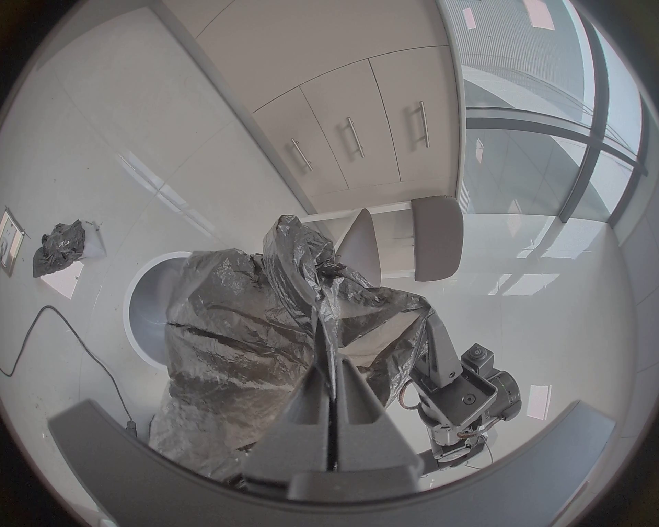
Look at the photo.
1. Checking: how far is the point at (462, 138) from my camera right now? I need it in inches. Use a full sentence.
The point at (462, 138) sits 15.6 in from the camera.
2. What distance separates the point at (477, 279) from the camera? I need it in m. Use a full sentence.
The point at (477, 279) sits 1.000 m from the camera.
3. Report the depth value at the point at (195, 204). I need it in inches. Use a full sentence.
Relative to the camera, the point at (195, 204) sits at a depth of 18.7 in.
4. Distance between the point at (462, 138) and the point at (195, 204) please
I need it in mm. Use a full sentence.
Measured point to point, the point at (462, 138) and the point at (195, 204) are 877 mm apart.
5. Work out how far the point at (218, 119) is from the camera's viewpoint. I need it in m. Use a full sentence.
The point at (218, 119) sits 0.486 m from the camera.
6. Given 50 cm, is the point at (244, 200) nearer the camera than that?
No
